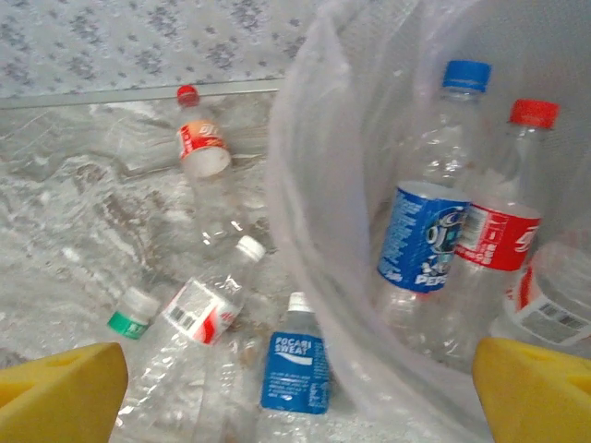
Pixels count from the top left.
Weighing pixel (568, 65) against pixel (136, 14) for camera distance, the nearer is pixel (568, 65).
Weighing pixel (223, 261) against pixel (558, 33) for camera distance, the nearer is pixel (558, 33).
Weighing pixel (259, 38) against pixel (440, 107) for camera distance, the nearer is pixel (440, 107).
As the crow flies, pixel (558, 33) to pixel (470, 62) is 10.7 cm.
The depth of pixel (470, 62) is 24.8 cm.
